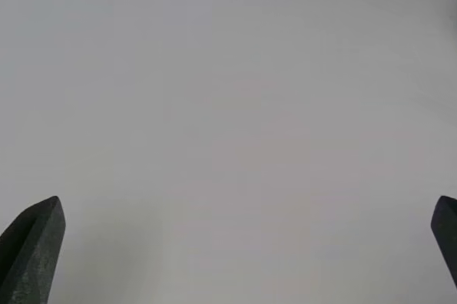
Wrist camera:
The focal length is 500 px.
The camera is 270 millimetres above the tabletop.
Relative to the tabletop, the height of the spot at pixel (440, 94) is 0 millimetres.
